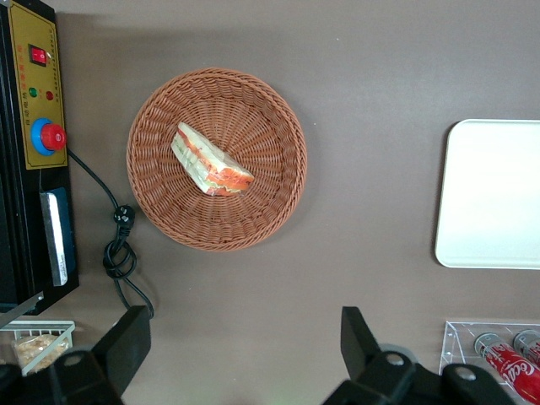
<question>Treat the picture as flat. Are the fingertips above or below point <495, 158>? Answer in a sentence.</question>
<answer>In the picture, the fingertips are below point <495, 158>.</answer>
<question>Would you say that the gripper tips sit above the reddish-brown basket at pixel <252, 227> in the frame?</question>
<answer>No.</answer>
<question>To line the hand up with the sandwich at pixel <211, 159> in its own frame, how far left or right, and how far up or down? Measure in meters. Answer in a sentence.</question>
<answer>The sideways and vertical offset from the gripper's axis to the sandwich at pixel <211, 159> is 0.072 m to the left and 0.068 m up.</answer>
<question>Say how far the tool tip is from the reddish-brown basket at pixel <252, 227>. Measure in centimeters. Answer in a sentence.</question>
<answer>From the fingertips, the distance to the reddish-brown basket at pixel <252, 227> comes to 39.8 cm.</answer>
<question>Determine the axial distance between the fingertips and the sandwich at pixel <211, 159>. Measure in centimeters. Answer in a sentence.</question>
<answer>Along where the gripper points, the separation between its tips and the sandwich at pixel <211, 159> is 31.5 cm.</answer>
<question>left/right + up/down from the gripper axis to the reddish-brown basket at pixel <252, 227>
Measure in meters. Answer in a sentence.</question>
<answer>Aligning the claw with the reddish-brown basket at pixel <252, 227> in the tool frame takes 0.019 m to the left and 0.049 m down.</answer>
